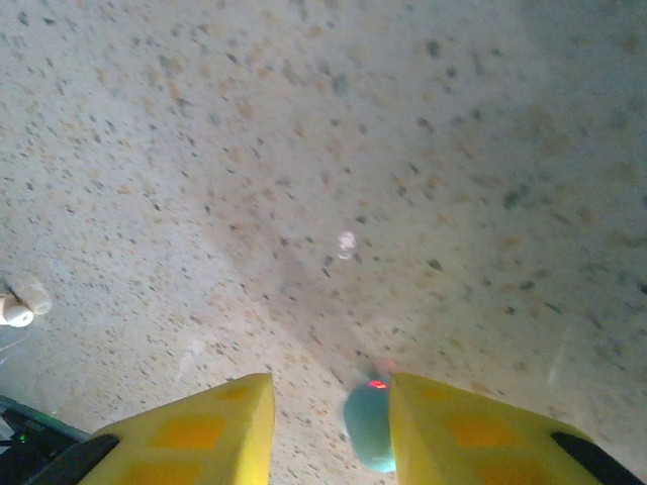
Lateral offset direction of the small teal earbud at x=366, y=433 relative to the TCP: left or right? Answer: right
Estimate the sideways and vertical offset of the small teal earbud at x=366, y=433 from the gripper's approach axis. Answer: right 1.0 cm and down 2.4 cm
